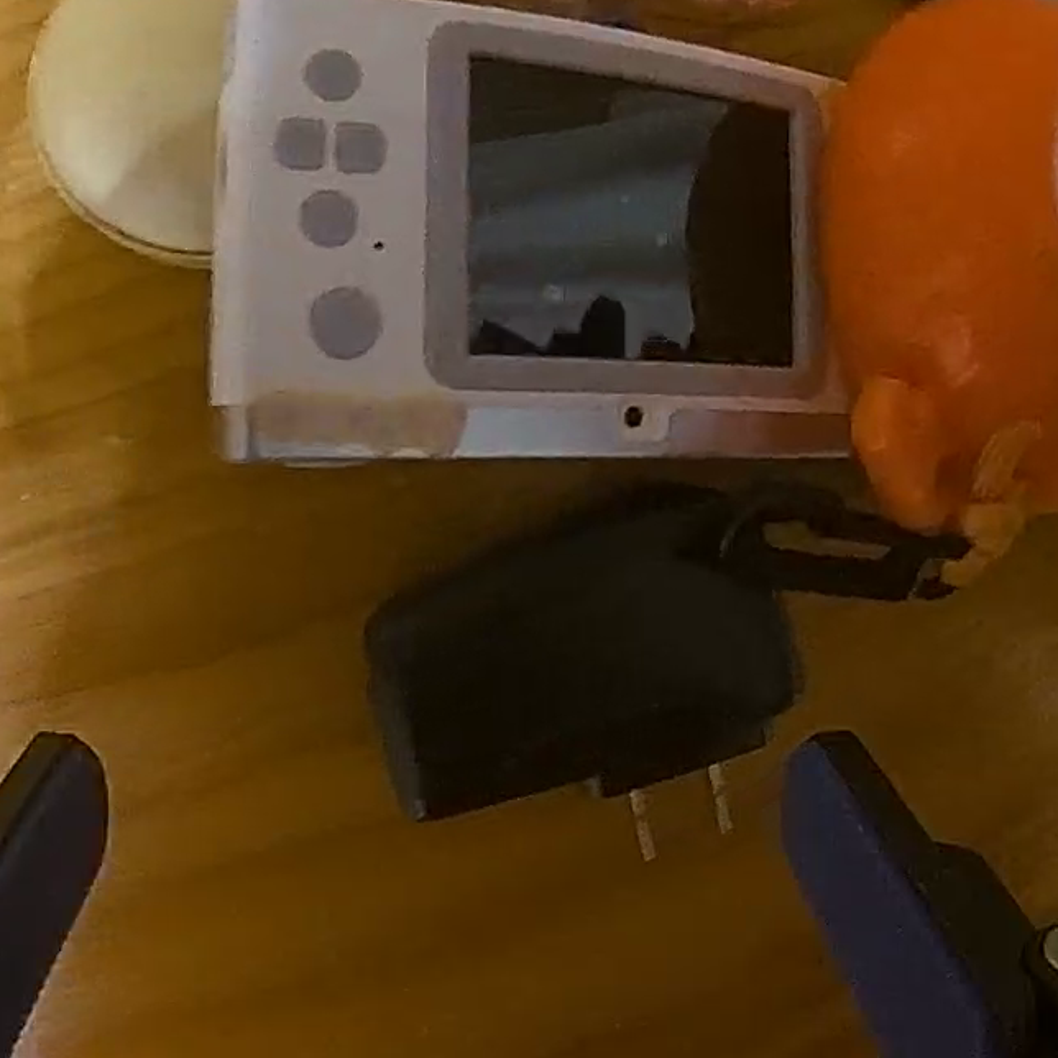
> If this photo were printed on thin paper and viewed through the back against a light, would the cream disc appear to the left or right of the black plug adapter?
right
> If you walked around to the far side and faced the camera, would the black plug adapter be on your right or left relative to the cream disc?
left
